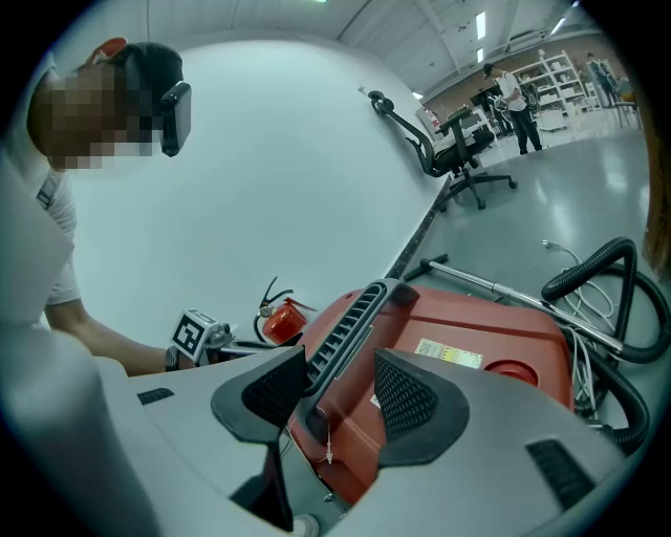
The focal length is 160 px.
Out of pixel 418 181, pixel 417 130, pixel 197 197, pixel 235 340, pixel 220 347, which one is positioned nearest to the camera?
pixel 220 347

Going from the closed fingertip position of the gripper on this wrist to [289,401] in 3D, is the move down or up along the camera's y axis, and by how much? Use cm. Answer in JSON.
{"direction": "down", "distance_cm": 2.5}

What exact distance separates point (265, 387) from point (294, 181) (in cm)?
71.2

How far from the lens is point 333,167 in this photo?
0.72m

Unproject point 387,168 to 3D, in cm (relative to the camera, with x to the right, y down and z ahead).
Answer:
(33.3, -68.1, 94.0)

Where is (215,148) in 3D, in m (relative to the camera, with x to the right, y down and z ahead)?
(-0.482, -0.475, 0.437)

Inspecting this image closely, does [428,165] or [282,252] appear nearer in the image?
[282,252]

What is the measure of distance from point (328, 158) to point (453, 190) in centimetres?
107.9

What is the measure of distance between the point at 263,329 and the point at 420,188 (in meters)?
1.45

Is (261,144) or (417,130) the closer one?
(261,144)

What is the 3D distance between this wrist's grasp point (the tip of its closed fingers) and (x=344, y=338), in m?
0.01

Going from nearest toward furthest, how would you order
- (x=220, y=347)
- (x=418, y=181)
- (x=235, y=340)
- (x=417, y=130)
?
1. (x=220, y=347)
2. (x=235, y=340)
3. (x=417, y=130)
4. (x=418, y=181)

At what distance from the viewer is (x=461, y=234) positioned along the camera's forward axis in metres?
0.81

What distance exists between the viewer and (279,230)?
571 millimetres

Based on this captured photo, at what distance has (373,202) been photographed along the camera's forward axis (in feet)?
2.75

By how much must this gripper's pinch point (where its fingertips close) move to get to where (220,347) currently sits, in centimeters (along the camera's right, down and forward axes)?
(-18.8, 7.8, 10.5)

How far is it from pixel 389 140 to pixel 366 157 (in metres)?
0.43

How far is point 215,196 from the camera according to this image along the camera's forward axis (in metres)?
0.45

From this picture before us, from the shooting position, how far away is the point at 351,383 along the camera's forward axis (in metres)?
0.12

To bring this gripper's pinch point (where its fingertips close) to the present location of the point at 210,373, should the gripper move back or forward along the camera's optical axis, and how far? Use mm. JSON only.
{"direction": "back", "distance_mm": 54}

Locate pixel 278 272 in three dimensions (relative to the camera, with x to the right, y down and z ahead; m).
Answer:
(-0.219, 0.012, 0.559)

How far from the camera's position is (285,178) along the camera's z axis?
59.1 cm

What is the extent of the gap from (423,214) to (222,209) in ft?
4.15

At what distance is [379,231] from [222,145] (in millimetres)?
839

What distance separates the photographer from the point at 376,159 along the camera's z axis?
35.20 inches

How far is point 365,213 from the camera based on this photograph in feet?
2.62

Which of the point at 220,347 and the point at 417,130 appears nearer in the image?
the point at 220,347
